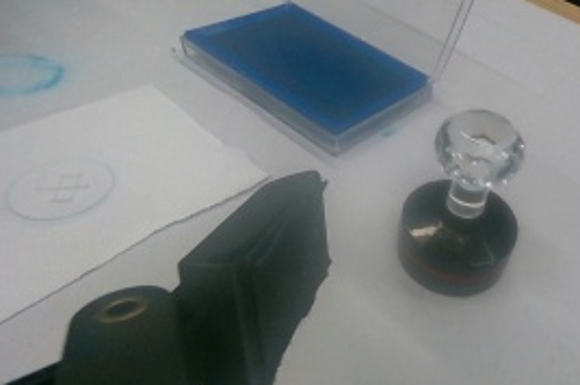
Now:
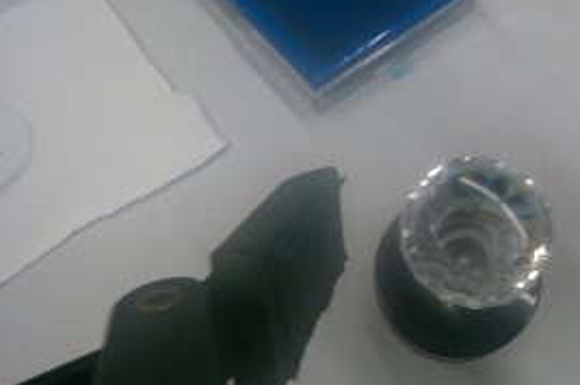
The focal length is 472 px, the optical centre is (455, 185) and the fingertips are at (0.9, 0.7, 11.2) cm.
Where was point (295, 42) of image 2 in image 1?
[317, 108]
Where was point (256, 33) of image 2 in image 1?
[286, 106]
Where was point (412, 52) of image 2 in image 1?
[394, 122]
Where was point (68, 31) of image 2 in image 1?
[138, 114]
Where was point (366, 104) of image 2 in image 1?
[368, 152]
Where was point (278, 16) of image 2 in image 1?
[302, 96]
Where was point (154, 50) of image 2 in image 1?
[207, 123]
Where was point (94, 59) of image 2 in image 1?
[160, 129]
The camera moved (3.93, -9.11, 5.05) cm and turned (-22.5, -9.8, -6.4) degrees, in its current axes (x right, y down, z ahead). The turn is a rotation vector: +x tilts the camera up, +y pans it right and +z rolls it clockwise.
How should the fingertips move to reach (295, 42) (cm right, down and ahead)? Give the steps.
Same point in image 1: (317, 108)
Lens distortion: small
Corrected for the turn = (317, 108) rotated by (22.5, 9.8, 6.4) degrees = (409, -113)
Parallax in y = -113 - 42 = -155 px
Pixels from centre = -113 - 185 = -298 px
Depth = (focal length * move down - pixels from centre * move ahead) / parallax = (472 * (-9.11) - (-298) * 5.05) / (-155) = (-4299.92 - (-1504.9)) / (-155) = -2795.02 / (-155) = 18.0 cm
Right of the camera = (x - centre x) * depth / focal length = (295 - 455) * 18.0 / 472 = -6.1 cm
Down from the camera = (y - centre y) * depth / focal length = (42 - 185) * 18.0 / 472 = -5.5 cm
From the fingertips = (right, down, depth) - fingertips = (-6.1, -5.5, 18.0) - (0.9, 0.7, 11.2) = (-7.0, -6.2, 6.8) cm
Would closing now pinch that exact spot? no
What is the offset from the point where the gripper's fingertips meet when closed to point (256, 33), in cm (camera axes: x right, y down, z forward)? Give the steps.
Same point in image 1: (286, 106)
Lens distortion: small
Corrected for the turn = (286, 106) rotated by (22.5, 9.8, 6.4) degrees = (375, -118)
Parallax in y = -118 - 33 = -151 px
Pixels from centre = -118 - 185 = -303 px
Depth = (focal length * move down - pixels from centre * move ahead) / parallax = (472 * (-9.11) - (-303) * 5.05) / (-151) = (-4299.92 - (-1530.15)) / (-151) = -2769.77 / (-151) = 18.3 cm
Right of the camera = (x - centre x) * depth / focal length = (256 - 455) * 18.3 / 472 = -7.7 cm
Down from the camera = (y - centre y) * depth / focal length = (33 - 185) * 18.3 / 472 = -5.9 cm
From the fingertips = (right, down, depth) - fingertips = (-7.7, -5.9, 18.3) - (0.9, 0.7, 11.2) = (-8.6, -6.6, 7.1) cm
Would closing now pinch that exact spot? no
